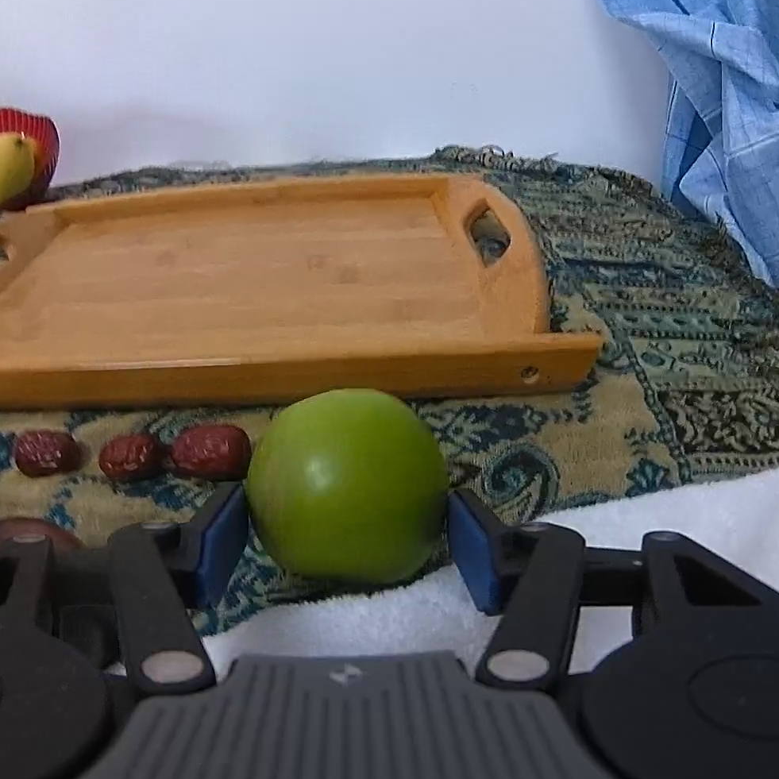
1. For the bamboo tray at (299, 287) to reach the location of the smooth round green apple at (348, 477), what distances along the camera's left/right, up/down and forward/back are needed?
Right: 26 mm / down: 62 mm / back: 202 mm
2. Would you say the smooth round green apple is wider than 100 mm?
No
